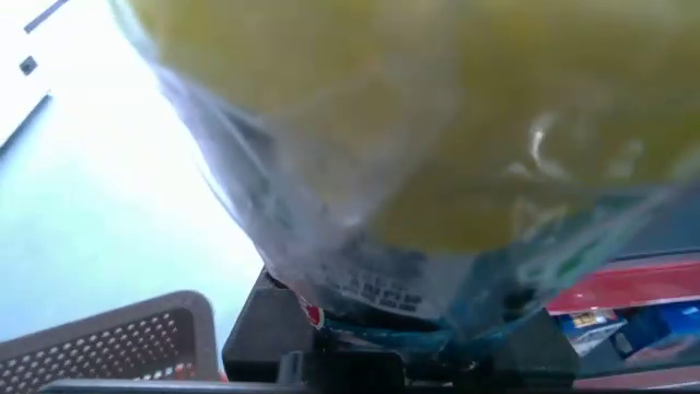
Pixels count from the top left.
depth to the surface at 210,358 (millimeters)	314
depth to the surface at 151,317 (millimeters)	347
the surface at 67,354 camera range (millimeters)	340
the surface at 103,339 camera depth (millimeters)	344
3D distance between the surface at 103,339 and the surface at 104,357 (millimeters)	23
